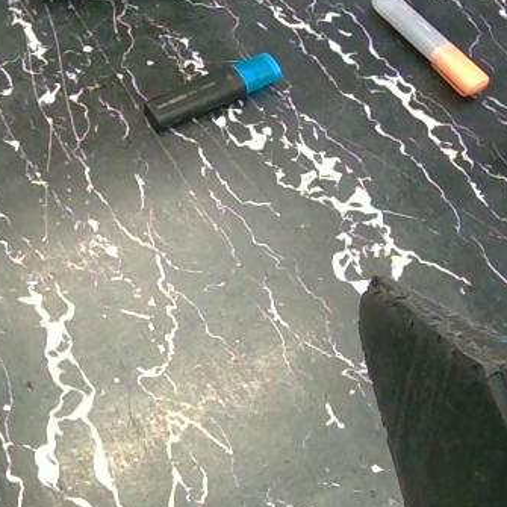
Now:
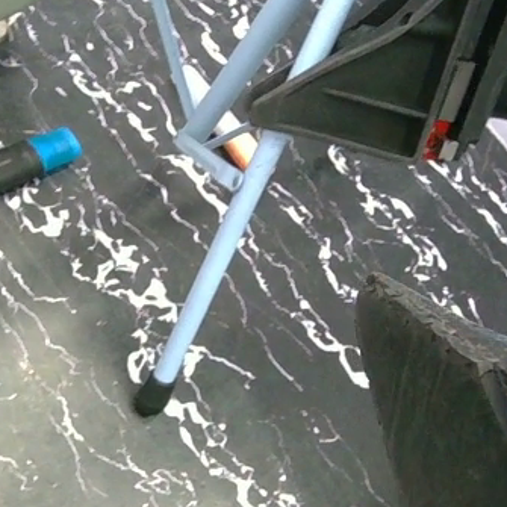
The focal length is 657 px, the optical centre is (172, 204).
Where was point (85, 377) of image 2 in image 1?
[290, 272]
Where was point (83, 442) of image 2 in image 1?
[288, 328]
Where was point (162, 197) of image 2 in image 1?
[365, 114]
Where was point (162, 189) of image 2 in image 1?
[365, 107]
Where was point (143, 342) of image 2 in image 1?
[347, 244]
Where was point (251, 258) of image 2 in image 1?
[465, 169]
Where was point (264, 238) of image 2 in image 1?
[479, 150]
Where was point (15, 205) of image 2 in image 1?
[221, 123]
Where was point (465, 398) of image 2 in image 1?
on the gripper
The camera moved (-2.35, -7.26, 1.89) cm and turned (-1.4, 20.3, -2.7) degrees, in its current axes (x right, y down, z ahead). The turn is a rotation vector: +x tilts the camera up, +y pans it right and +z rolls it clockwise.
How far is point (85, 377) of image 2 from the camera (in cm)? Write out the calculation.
In image 1: (290, 272)
Lens distortion: small
Corrected for the turn = (290, 272) rotated by (1.4, -20.3, 2.7) degrees = (52, 256)
Parallax in y = 256 - 377 = -121 px
Pixels from centre = 256 - 204 = 52 px
Depth = (focal length * move down - pixels from centre * move ahead) / parallax = (657 * (-7.26) - 52 * 1.89) / (-121) = (-4769.82 - 98.28) / (-121) = -4868.1 / (-121) = 40.2 cm
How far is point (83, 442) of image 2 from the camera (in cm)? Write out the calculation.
In image 1: (288, 328)
Lens distortion: small
Corrected for the turn = (288, 328) rotated by (1.4, -20.3, 2.7) degrees = (47, 311)
Parallax in y = 311 - 442 = -131 px
Pixels from centre = 311 - 204 = 107 px
Depth = (focal length * move down - pixels from centre * move ahead) / parallax = (657 * (-7.26) - 107 * 1.89) / (-131) = (-4769.82 - 202.23) / (-131) = -4972.05 / (-131) = 38.0 cm
